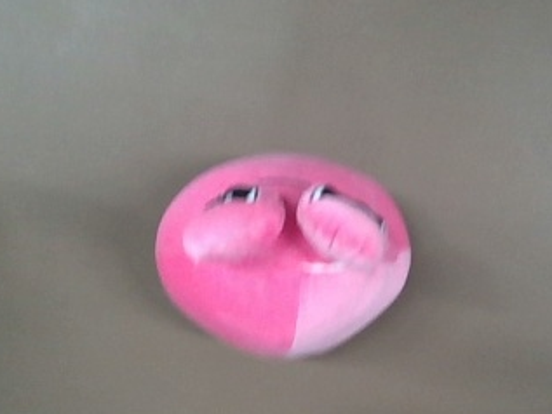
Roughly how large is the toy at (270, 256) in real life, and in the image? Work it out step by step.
Physical size ≈ 18.3 cm
Edge pixels: (155, 256), (411, 256)
Size in pixels = 411 - 155 = 256 px
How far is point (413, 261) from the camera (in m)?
0.57
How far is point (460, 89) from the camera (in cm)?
54.1
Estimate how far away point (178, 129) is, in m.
0.55
